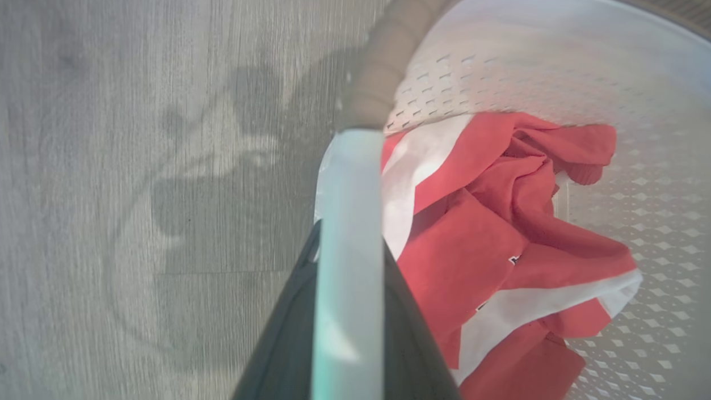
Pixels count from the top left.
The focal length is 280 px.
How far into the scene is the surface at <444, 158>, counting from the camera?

It's roughly 0.178 m from the lens.

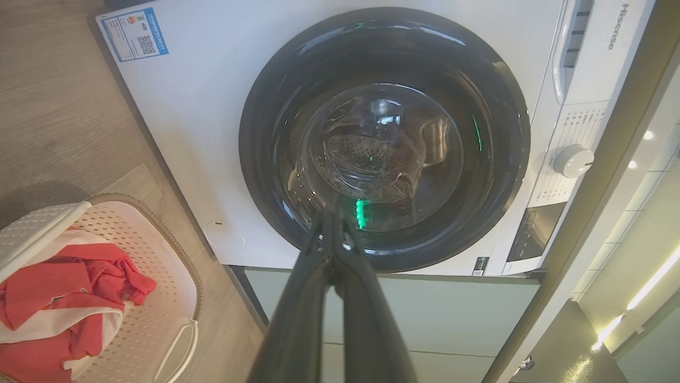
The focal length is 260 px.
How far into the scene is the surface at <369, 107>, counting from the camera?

It's roughly 0.434 m from the lens.

